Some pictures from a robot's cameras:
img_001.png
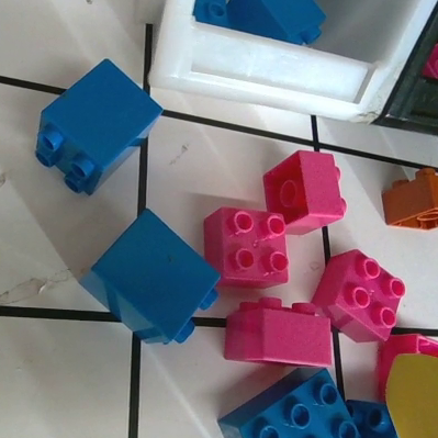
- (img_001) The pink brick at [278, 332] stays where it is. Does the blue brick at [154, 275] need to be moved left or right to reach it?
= right
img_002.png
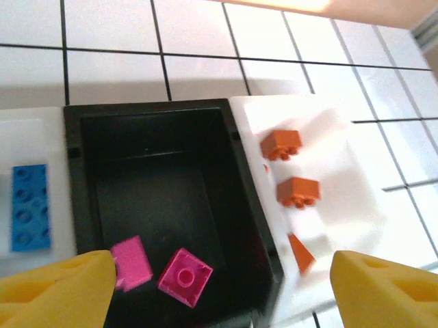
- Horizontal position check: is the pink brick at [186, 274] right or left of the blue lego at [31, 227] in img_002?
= right
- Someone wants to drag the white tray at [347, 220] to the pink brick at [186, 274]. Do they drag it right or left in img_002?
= left
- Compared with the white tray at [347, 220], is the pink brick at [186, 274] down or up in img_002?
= down
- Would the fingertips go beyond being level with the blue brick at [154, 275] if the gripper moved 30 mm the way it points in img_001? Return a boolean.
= false
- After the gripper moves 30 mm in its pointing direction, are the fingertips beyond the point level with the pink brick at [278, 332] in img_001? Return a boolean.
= false
